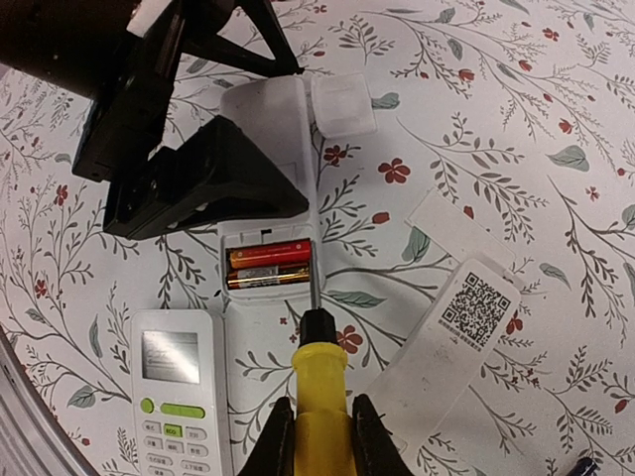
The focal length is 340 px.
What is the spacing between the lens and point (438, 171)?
0.183 meters

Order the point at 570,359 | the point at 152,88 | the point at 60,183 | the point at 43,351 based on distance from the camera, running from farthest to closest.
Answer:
the point at 60,183, the point at 43,351, the point at 570,359, the point at 152,88

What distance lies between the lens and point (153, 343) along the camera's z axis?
16.2 cm

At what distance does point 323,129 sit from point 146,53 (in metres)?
0.130

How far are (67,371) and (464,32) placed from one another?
38.2 cm

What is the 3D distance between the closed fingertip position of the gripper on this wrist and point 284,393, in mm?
77

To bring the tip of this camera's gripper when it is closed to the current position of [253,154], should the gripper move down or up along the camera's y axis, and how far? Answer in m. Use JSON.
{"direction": "up", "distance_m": 0.080}

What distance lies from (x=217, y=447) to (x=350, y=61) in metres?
0.248

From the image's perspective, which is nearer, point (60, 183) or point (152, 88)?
point (152, 88)

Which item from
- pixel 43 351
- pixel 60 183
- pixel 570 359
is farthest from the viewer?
pixel 60 183

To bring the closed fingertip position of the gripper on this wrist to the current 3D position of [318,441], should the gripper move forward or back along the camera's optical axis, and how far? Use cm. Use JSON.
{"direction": "back", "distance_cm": 2.2}

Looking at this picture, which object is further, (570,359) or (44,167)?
(44,167)

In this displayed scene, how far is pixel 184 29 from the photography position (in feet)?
0.322

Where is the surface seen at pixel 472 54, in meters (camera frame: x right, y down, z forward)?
(0.110, -0.131, 0.202)

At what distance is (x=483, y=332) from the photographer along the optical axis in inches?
5.40

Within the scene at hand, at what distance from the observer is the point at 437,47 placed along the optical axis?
0.208m

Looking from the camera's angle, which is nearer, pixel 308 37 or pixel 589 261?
pixel 589 261

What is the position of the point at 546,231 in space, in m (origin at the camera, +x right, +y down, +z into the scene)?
(0.130, -0.003, 0.164)

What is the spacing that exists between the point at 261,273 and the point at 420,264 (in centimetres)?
8.1

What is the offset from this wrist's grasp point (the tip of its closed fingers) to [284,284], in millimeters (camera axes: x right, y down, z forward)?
(-19, -29, 73)

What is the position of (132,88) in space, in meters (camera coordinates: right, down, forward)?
(-0.050, -0.040, 0.076)

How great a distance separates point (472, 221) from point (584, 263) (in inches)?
3.05

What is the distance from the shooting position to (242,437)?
15.8cm

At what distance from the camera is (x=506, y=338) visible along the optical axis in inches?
6.05

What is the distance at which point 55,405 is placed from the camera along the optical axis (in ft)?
0.572

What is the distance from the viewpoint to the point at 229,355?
0.171m

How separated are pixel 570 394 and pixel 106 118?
0.244 meters
